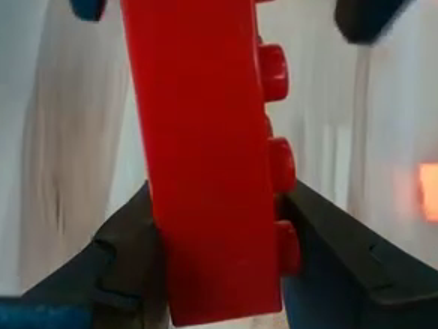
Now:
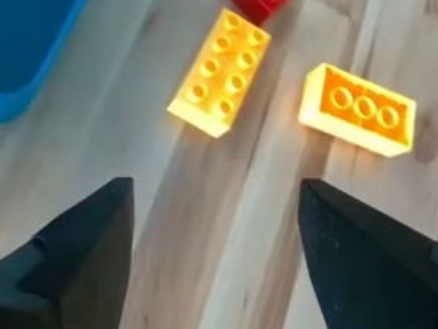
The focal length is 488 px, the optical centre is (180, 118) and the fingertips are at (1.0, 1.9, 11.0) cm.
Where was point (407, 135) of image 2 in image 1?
out of view
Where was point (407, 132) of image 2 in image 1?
out of view
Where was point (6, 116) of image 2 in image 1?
out of view
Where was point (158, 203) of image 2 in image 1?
[42, 65]
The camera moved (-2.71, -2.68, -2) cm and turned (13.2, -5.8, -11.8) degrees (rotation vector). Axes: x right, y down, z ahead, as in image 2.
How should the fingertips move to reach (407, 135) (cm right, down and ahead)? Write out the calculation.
In image 1: out of view, so can't triangulate
Estimated depth ~ 28.0 cm
Right of the camera = (x - centre x) * depth / focal length = (407 - 180) * 28.0 / 488 = 13.0 cm
Down from the camera = (y - centre y) * depth / focal length = (135 - 118) * 28.0 / 488 = 1.0 cm
Offset = (right, down, depth) - fingertips = (13.0, 1.0, 28.0) - (1.0, 1.9, 11.0) = (12.0, -0.9, 17.0) cm
Between the fingers? no
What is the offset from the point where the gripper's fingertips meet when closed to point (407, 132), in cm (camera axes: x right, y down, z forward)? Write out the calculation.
In image 1: out of view, so can't triangulate
Estimated depth ~ 28.0 cm
Right of the camera = (x - centre x) * depth / focal length = (407 - 180) * 28.0 / 488 = 13.0 cm
Down from the camera = (y - centre y) * depth / focal length = (132 - 118) * 28.0 / 488 = 0.8 cm
Offset = (right, down, depth) - fingertips = (13.0, 0.8, 28.0) - (1.0, 1.9, 11.0) = (12.0, -1.1, 17.0) cm
Between the fingers? no
